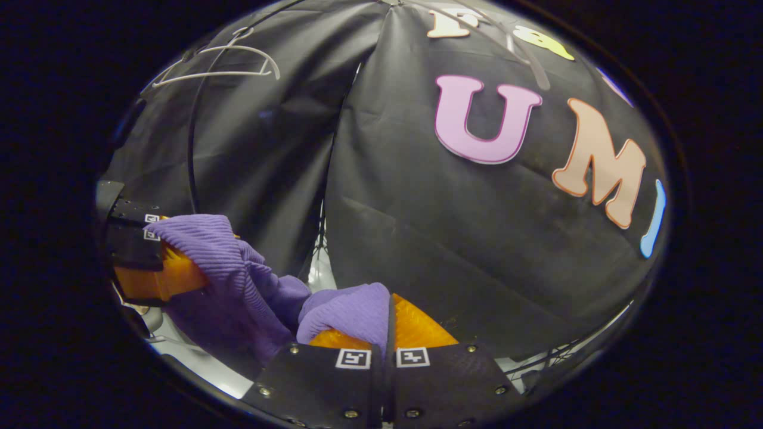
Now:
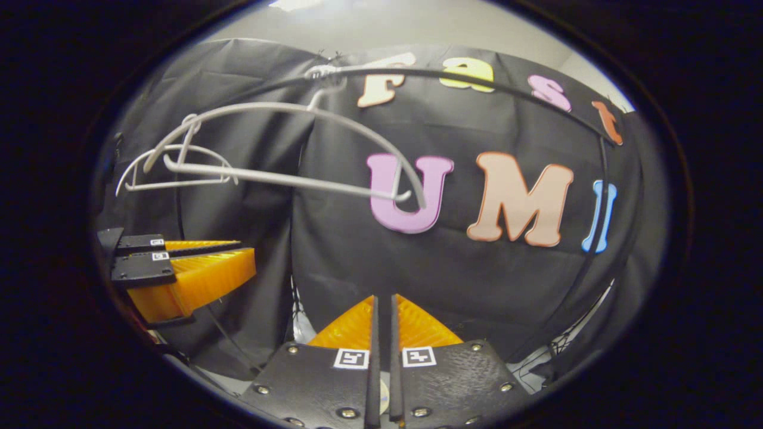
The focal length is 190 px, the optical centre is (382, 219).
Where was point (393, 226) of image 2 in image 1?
[461, 152]
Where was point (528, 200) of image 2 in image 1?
[614, 164]
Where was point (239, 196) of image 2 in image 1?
[278, 99]
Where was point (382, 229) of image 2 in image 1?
[446, 154]
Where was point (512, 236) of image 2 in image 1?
[596, 199]
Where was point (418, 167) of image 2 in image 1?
[500, 92]
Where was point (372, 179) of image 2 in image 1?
[441, 97]
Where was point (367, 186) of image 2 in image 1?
[434, 104]
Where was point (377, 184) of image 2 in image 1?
[447, 102]
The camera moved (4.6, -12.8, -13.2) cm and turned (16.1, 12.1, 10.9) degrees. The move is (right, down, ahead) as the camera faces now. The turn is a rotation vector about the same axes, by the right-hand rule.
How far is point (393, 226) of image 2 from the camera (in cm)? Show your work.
In image 1: (461, 152)
Lens distortion: too large to triangulate
Depth ~ 69.1 cm
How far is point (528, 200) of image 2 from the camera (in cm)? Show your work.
In image 1: (614, 164)
Lens distortion: too large to triangulate
Depth ~ 46.5 cm
